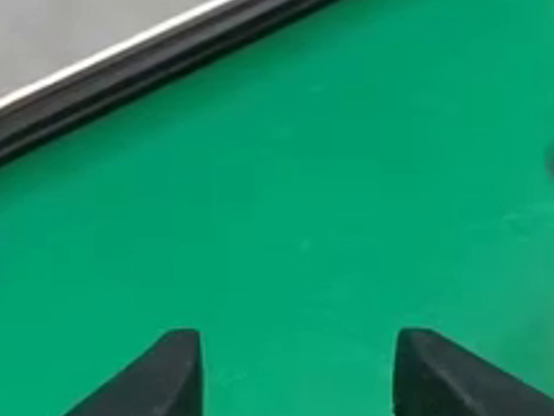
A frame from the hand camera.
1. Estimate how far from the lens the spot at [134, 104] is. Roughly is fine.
44 cm
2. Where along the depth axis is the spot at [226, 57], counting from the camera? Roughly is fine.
46 cm
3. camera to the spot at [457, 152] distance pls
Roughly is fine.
43 cm
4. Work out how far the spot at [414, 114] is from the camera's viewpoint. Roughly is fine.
44 cm
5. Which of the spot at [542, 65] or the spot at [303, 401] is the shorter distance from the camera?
the spot at [303, 401]
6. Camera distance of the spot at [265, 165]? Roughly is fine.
42 cm
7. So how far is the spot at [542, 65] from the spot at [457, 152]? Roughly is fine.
9 cm
